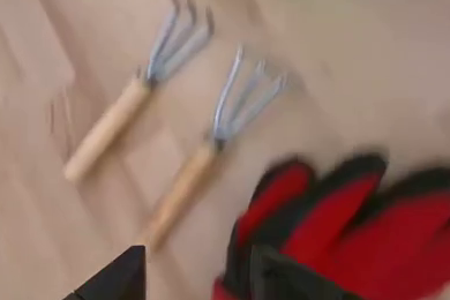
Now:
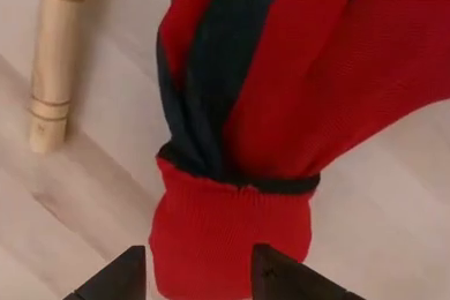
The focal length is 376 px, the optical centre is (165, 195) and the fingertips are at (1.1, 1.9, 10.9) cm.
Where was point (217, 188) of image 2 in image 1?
out of view
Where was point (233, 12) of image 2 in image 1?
[276, 224]
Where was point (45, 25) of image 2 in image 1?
[177, 185]
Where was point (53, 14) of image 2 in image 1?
[186, 179]
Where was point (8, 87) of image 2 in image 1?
[137, 206]
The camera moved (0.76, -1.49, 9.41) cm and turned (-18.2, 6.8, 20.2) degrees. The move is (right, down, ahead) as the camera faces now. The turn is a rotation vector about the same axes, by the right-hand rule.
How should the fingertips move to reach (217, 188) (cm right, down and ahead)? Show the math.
Same point in image 1: out of view, so can't triangulate
Estimated depth: about 11.5 cm
Right of the camera = (x - centre x) * depth / focal length = (217 - 165) * 11.5 / 376 = 1.6 cm
Down from the camera = (y - centre y) * depth / focal length = (188 - 195) * 11.5 / 376 = -0.2 cm
From the fingertips = (right, down, depth) - fingertips = (1.6, -0.2, 11.5) - (1.1, 1.9, 10.9) = (0.5, -2.1, 0.6) cm
Between the fingers? maybe
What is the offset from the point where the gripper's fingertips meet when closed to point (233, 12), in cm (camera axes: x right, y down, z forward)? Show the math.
Same point in image 1: (276, 224)
Lens distortion: small
Without the rotation = (276, 224) rotated by (18.2, -6.8, -20.2) degrees = (215, 72)
Disparity in y = 72 - 12 = 60 px
Pixels from centre = 72 - 195 = -123 px
Depth = (focal length * move down - pixels from centre * move ahead) / disparity = (376 * (-1.49) - (-123) * 9.41) / 60 = (-560.24 - (-1157.43)) / 60 = 597.19 / 60 = 10.0 cm
Right of the camera = (x - centre x) * depth / focal length = (233 - 165) * 10.0 / 376 = 1.8 cm
Down from the camera = (y - centre y) * depth / focal length = (12 - 195) * 10.0 / 376 = -4.9 cm
From the fingertips = (right, down, depth) - fingertips = (1.8, -4.9, 10.0) - (1.1, 1.9, 10.9) = (0.7, -6.8, -0.9) cm
Between the fingers? no
